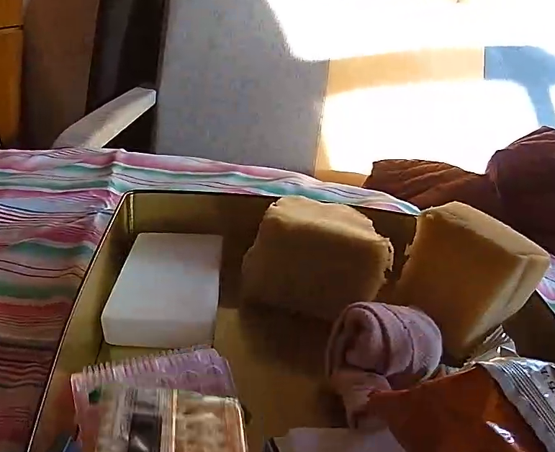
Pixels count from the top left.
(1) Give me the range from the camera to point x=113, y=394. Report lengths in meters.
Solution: 0.131 meters from the camera.
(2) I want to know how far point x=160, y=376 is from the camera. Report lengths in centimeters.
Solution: Roughly 15.9 centimeters from the viewpoint.
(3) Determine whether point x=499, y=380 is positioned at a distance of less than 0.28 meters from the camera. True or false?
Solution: True.
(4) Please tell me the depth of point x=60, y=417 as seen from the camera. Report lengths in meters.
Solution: Around 0.127 meters.
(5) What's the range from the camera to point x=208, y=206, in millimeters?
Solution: 303 millimeters or so.
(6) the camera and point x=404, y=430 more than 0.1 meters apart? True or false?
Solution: True.
